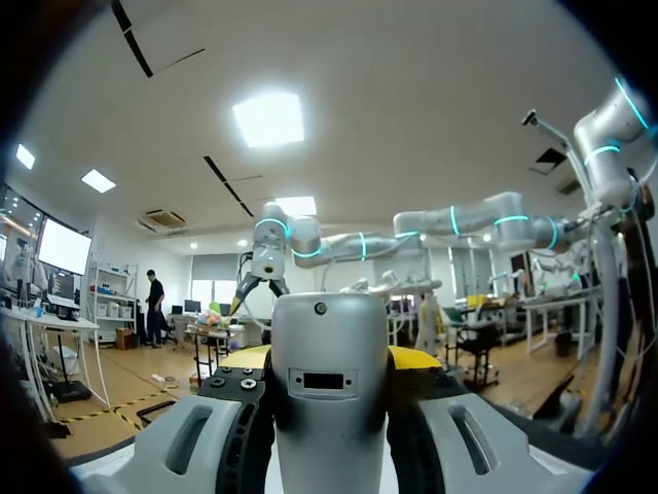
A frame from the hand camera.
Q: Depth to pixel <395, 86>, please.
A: ~1.37 m
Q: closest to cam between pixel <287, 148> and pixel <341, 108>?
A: pixel <341, 108>
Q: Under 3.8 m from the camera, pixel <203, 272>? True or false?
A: false
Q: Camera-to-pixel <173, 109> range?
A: ~1.23 m
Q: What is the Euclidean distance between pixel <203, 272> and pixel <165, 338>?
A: ~2.00 m
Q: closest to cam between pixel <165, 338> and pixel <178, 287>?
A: pixel <165, 338>
